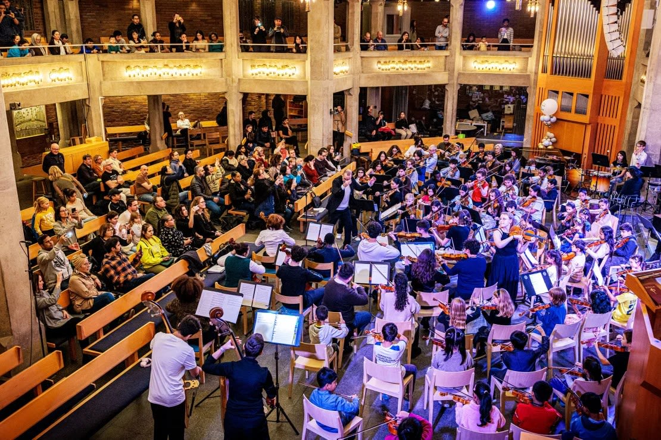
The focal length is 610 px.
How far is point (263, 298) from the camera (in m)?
6.961
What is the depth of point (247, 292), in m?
7.043
